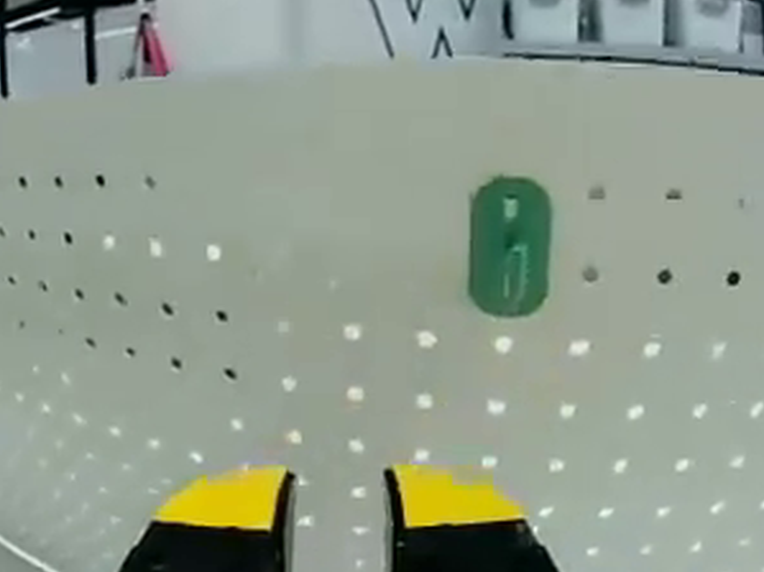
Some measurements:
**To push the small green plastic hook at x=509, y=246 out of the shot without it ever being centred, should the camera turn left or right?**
left

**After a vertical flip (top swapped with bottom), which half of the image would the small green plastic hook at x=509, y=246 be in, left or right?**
right

